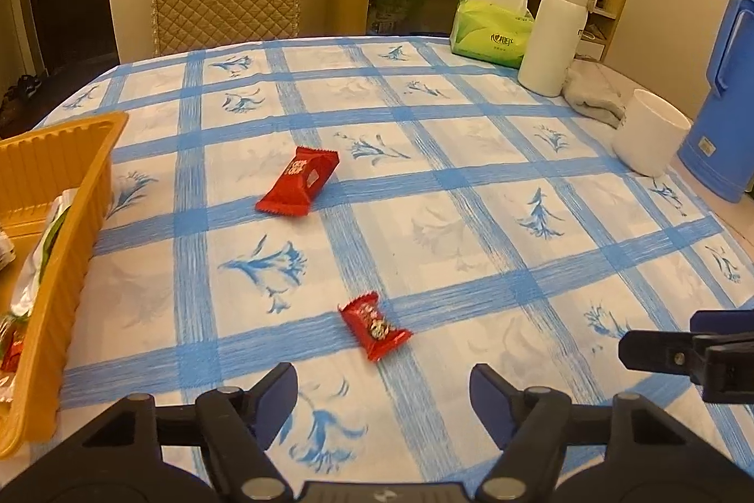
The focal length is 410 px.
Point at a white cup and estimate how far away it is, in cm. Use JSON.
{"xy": [654, 128], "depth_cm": 37.4}
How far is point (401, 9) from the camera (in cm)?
123.1
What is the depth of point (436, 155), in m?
0.38
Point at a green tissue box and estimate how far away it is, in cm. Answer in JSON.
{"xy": [491, 33], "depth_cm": 53.2}
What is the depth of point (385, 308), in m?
0.26
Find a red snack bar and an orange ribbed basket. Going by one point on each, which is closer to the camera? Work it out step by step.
Red snack bar: at (310, 168), depth ~ 30.3 cm
Orange ribbed basket: at (49, 168), depth ~ 26.5 cm
Depths: 26.5 < 30.3
Closer: orange ribbed basket
